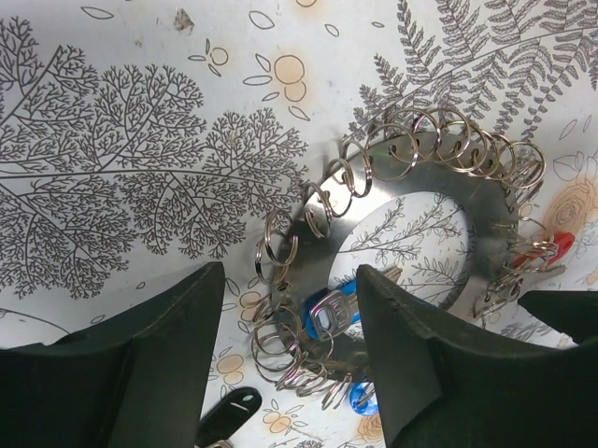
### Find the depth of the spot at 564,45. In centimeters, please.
around 16.5 cm

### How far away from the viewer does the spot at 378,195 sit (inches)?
around 6.4 in

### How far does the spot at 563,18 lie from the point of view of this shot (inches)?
around 6.3 in

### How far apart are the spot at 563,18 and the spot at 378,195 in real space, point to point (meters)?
around 0.112 m

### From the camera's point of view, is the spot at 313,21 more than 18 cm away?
nope

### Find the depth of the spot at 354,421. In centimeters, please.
around 23.0 cm

